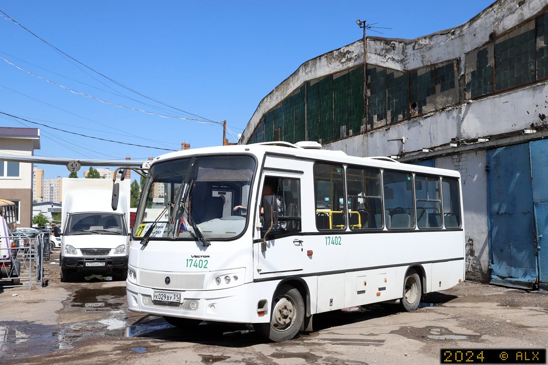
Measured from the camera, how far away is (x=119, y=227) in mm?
16719

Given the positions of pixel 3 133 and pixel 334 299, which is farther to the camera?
pixel 3 133

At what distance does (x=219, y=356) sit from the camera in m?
6.68

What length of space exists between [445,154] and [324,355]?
10.7 metres

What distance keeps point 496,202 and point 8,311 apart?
12.1 meters

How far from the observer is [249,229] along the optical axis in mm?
7168

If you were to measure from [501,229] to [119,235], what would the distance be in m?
11.0

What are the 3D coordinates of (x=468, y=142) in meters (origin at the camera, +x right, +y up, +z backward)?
(5.45, 1.13, -14.88)

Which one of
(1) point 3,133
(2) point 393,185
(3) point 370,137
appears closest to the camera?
(2) point 393,185

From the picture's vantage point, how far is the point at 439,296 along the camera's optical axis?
42.9 feet

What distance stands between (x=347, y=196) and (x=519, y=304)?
5295 millimetres

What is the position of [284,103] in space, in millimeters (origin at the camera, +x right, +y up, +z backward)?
(572, 4222, -28266)

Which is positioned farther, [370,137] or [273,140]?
[273,140]

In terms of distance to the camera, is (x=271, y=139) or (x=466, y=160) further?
(x=271, y=139)

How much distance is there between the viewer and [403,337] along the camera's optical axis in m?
7.94

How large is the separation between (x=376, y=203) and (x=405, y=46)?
10553 mm

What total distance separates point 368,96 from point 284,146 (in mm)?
13099

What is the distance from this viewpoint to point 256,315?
7094 mm

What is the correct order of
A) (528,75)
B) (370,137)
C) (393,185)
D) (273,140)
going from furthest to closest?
(273,140) > (370,137) > (528,75) > (393,185)

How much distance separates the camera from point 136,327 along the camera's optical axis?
889cm

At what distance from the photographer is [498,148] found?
14.1 metres

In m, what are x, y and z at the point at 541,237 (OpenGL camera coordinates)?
(6.59, -1.36, -13.05)

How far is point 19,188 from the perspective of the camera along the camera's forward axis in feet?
129
